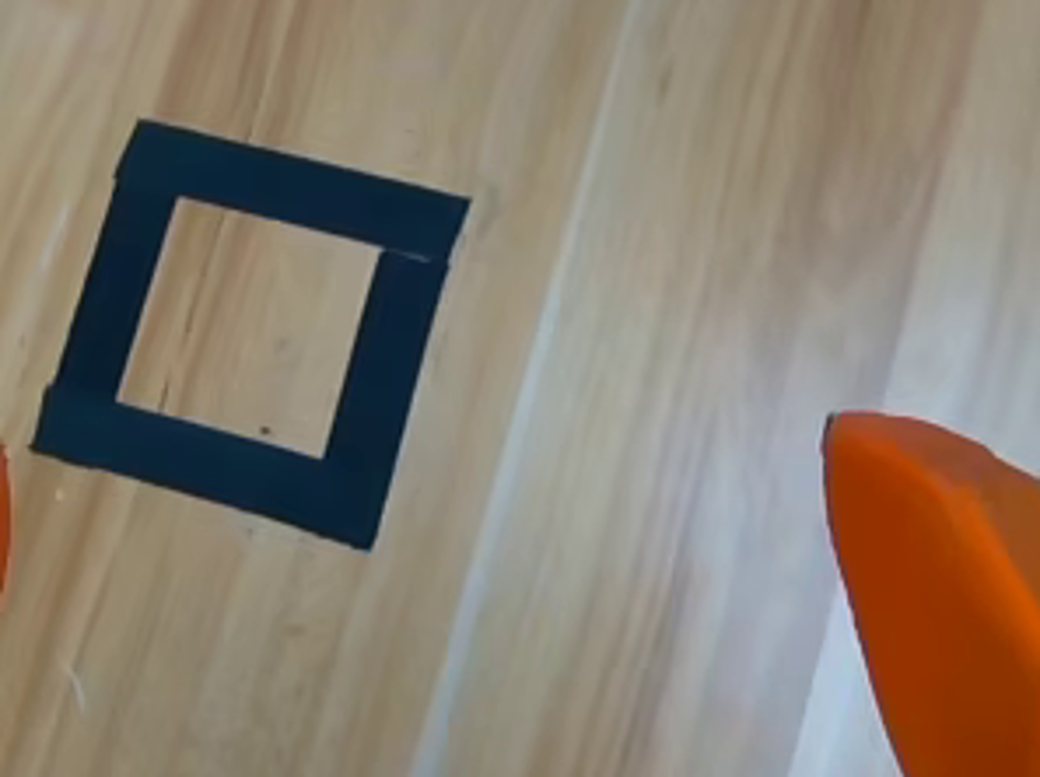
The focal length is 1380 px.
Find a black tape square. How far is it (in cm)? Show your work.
Pixel: (330, 495)
Edge pixels: (202, 496), (295, 159)
Apparent size = √((295 - 202)² + (496 - 159)²) = 350 px
Real size ≈ 10.0 cm
Depth = focal length · real size / apparent size = 1380 · 10.0 / 350 = 39.4 cm
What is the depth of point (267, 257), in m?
0.395
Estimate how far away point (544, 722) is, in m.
0.360
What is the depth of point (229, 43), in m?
0.408
